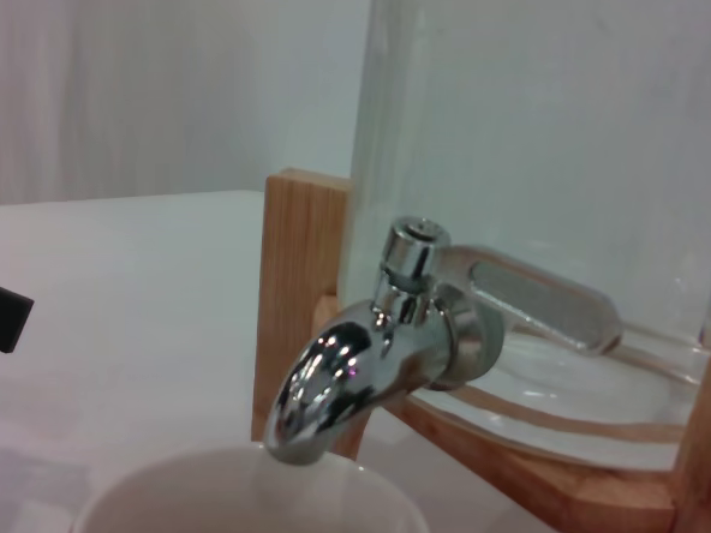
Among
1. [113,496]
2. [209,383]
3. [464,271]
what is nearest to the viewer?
[464,271]

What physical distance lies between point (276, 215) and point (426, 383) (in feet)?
0.344

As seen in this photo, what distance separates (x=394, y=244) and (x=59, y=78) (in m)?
1.013

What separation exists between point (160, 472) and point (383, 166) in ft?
0.353

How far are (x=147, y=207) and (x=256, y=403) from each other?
401 millimetres

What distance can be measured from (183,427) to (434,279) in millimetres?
233

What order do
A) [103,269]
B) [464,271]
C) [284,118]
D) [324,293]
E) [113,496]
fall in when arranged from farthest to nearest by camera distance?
1. [284,118]
2. [103,269]
3. [324,293]
4. [113,496]
5. [464,271]

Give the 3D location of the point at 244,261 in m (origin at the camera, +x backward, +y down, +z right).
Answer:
(-0.574, -0.004, -0.088)

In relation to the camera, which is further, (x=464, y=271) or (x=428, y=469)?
(x=428, y=469)

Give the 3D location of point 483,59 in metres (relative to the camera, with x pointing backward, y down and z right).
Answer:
(-0.179, -0.051, 0.031)

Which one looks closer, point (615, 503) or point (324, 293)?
point (615, 503)

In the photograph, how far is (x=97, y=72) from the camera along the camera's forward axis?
3.129 ft

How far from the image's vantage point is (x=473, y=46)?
0.178m

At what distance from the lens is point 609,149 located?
187 mm

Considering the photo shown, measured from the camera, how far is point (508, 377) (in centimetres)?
21.0

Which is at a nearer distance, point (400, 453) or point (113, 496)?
point (113, 496)

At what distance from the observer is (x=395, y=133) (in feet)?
0.663

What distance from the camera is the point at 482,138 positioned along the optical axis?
0.612ft

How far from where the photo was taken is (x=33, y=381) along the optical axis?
391 mm

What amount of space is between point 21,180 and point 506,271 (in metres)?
1.257

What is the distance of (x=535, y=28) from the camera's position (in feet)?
0.575

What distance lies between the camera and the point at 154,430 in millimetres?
364

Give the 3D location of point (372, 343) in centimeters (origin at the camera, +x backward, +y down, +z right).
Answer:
(-17.6, 1.9, 0.4)
